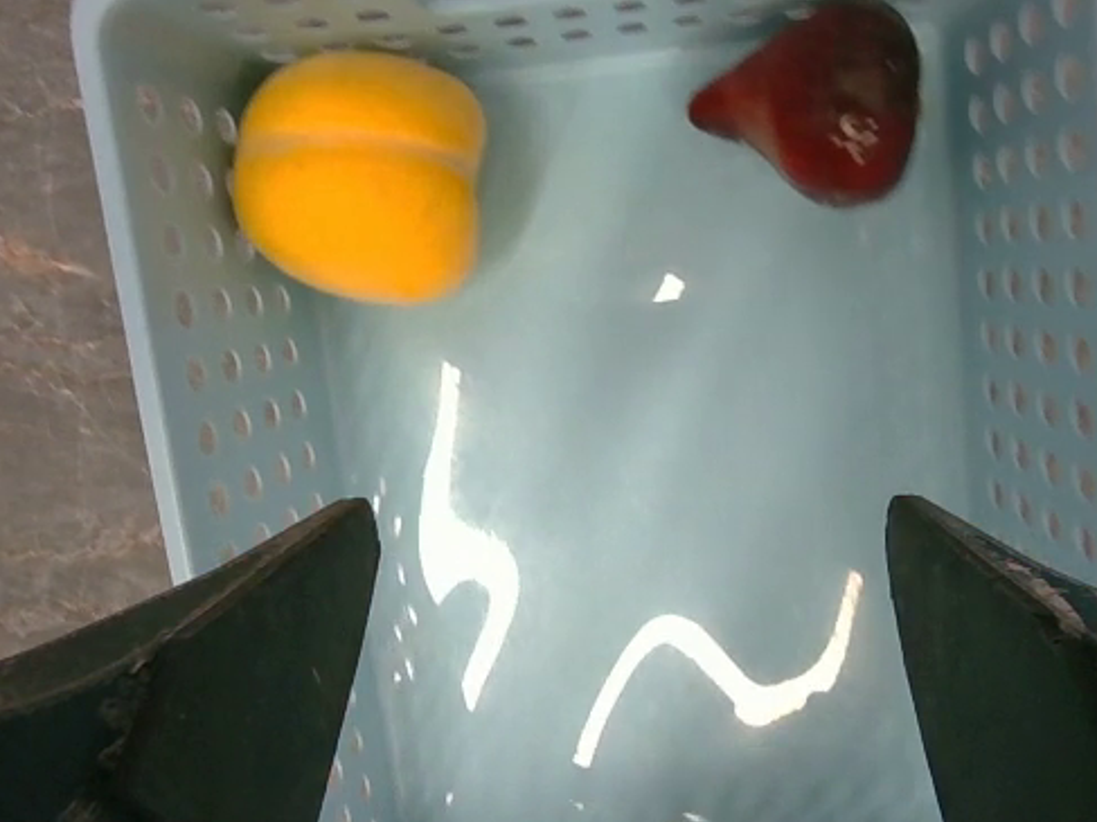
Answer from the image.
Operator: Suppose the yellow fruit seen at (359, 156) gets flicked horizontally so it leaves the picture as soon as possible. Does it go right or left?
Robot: left
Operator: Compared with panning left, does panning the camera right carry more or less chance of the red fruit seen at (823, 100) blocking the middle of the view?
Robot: more
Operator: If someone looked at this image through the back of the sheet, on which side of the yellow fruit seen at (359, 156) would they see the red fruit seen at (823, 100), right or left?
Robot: left
